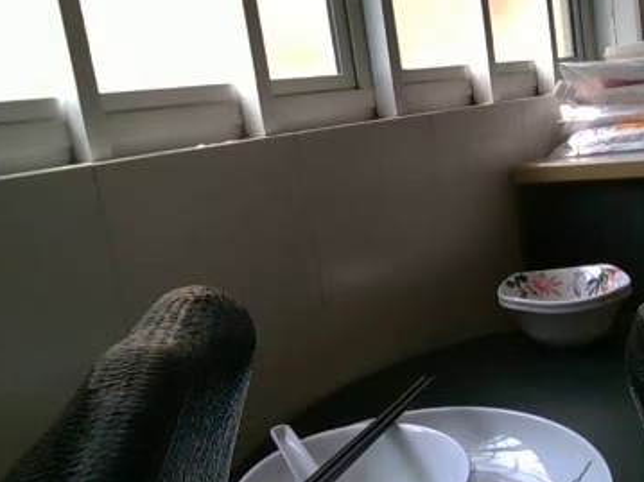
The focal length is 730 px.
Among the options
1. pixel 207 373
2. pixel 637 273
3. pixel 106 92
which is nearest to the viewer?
pixel 207 373

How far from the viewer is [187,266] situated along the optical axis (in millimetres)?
564

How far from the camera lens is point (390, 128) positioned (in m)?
0.728

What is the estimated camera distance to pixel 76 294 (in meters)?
0.507

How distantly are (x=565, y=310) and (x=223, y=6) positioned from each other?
1.388 feet

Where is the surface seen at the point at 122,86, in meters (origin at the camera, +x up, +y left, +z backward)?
(0.130, 0.165, -0.627)

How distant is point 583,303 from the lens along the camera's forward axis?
2.064ft

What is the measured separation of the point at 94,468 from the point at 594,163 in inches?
31.36

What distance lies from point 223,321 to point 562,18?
1.122 meters

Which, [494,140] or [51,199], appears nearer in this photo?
[51,199]

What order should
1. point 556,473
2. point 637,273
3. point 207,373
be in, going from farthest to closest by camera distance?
point 637,273, point 556,473, point 207,373

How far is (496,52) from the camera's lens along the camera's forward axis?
0.968 metres

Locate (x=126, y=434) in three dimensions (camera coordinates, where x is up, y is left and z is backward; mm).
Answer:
(-18, 18, -68)

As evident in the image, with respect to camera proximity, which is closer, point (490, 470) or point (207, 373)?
point (207, 373)

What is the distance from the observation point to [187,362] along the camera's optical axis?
0.260 feet

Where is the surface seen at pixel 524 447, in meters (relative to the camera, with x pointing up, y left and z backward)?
(-0.128, -0.126, -0.436)

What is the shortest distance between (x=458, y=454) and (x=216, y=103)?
1.376ft

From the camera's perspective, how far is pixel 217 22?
68.7 cm

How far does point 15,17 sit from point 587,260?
0.631 metres

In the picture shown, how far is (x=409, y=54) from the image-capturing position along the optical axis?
86.7 cm

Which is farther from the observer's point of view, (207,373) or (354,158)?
(354,158)

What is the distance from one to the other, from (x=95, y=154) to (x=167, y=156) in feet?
0.194

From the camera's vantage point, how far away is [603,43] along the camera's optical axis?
1.147 metres
